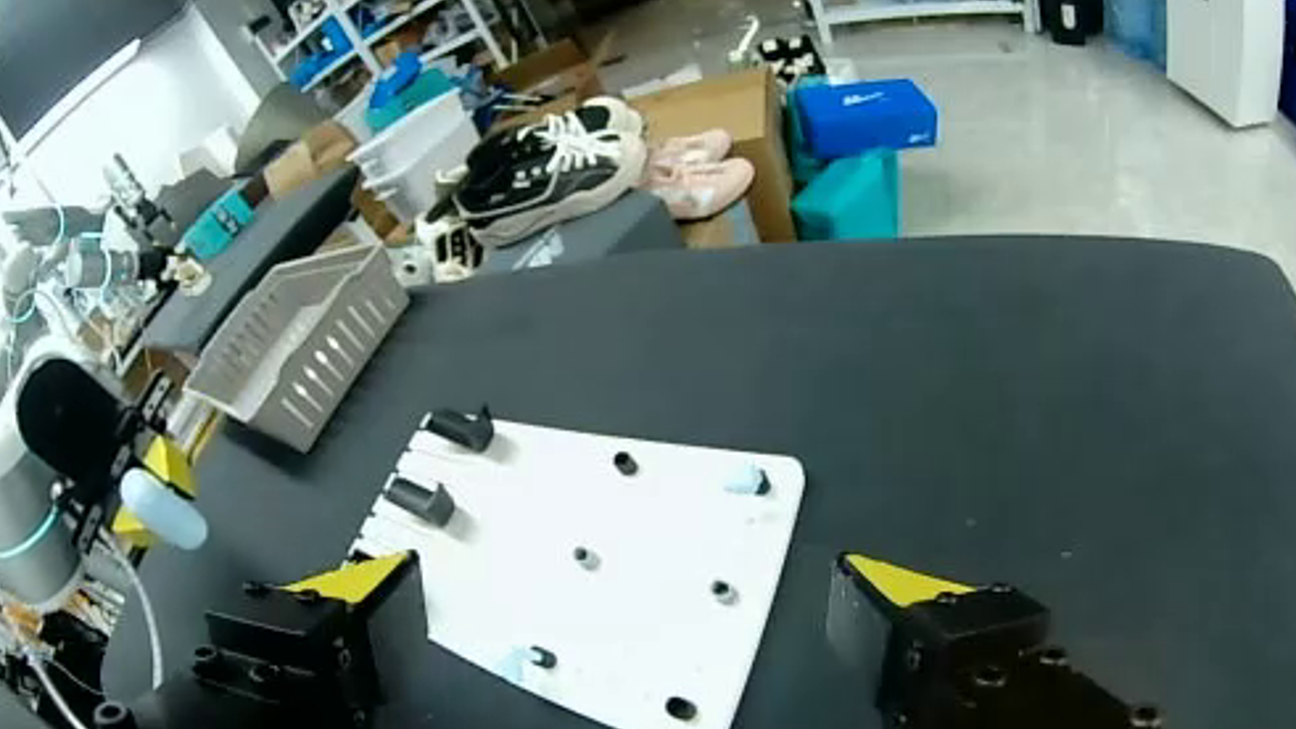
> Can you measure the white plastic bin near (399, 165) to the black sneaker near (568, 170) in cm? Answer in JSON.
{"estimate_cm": 115}
